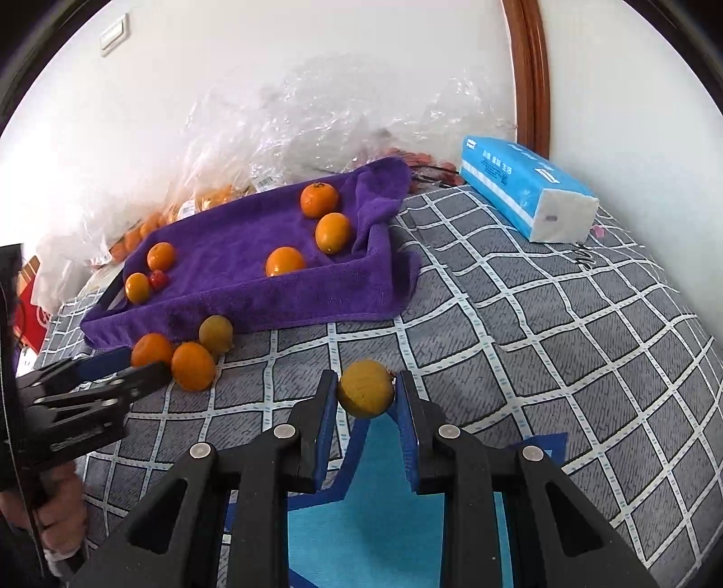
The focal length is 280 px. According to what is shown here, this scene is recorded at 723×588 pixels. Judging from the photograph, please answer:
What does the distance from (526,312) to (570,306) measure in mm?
38

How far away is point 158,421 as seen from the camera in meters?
0.139

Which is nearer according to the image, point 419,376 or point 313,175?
point 419,376

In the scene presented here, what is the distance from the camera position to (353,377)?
112mm

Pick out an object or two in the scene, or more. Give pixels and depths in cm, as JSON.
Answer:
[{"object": "checked grey bedspread", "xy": [520, 326], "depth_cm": 15.1}, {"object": "dull yellow fruit", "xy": [366, 394], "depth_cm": 10.8}]

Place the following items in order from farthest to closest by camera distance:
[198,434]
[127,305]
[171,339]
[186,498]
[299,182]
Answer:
[299,182] > [127,305] > [171,339] > [198,434] > [186,498]

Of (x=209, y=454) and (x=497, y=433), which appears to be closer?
(x=209, y=454)

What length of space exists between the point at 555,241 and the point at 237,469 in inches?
10.97

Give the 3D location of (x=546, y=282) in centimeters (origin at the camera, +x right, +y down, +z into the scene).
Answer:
(12.8, -1.8, 16.8)

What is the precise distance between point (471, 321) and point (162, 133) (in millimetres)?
614

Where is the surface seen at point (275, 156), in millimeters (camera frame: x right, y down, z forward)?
(-125, -209, 329)

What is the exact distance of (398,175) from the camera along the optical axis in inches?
12.31

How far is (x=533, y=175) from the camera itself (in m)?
0.187

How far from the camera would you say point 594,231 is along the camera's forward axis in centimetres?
22.9

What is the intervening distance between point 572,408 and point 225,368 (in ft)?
0.693

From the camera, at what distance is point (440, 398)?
5.18 inches

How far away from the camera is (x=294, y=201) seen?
1.053ft

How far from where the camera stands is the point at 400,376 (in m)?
0.110
